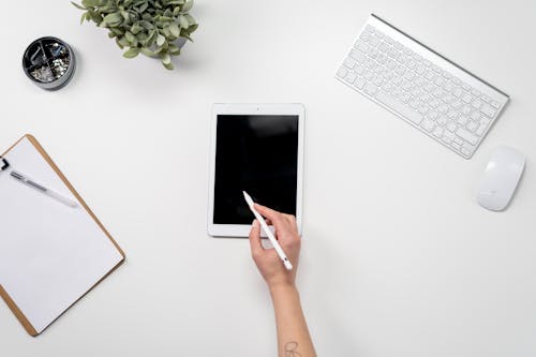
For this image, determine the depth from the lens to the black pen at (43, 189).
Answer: About 1.294 m.
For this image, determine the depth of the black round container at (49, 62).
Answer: About 1.323 m.
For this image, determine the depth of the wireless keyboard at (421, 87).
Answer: About 1.275 m.
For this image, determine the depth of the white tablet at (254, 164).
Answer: About 1.271 m.
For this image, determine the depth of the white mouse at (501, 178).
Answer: About 1.231 m.
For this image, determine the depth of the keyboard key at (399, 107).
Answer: About 1.272 m.
